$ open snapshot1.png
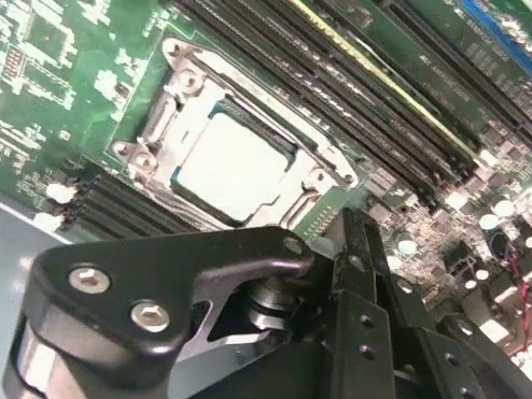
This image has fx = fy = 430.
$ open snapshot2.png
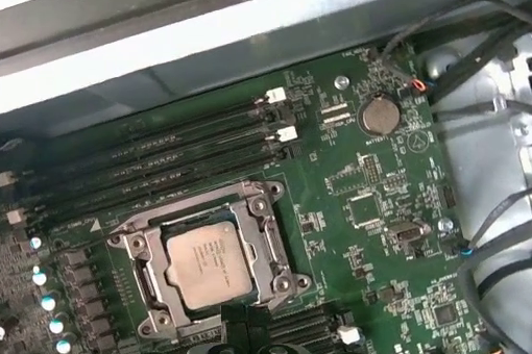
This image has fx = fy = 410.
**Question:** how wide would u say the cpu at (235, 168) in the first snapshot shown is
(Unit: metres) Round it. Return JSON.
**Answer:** {"answer_m": 0.04}

